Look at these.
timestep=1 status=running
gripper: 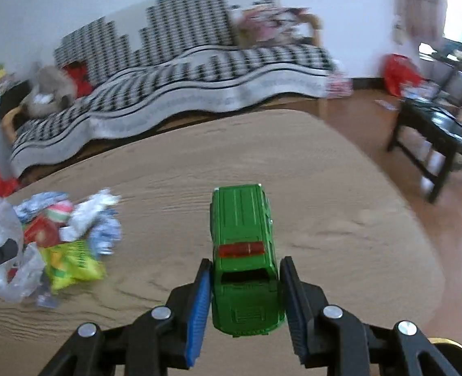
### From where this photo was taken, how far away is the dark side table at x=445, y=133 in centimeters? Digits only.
68.3

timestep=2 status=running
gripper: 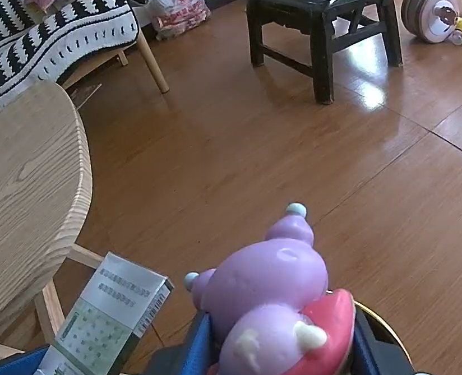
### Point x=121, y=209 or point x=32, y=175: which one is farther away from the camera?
point x=121, y=209

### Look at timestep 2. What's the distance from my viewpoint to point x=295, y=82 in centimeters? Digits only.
107.8

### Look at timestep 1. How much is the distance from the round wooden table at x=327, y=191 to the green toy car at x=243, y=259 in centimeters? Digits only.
25.2

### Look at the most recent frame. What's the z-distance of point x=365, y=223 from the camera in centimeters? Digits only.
66.0

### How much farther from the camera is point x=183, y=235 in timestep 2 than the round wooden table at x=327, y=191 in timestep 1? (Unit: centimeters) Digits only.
46.3

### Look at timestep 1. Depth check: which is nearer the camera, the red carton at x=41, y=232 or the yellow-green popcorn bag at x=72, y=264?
yellow-green popcorn bag

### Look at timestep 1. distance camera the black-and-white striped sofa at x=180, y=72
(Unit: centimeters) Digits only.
95.7

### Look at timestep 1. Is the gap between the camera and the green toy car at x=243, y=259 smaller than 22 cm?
Yes.

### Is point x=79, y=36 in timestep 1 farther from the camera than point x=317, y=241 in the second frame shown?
Yes.

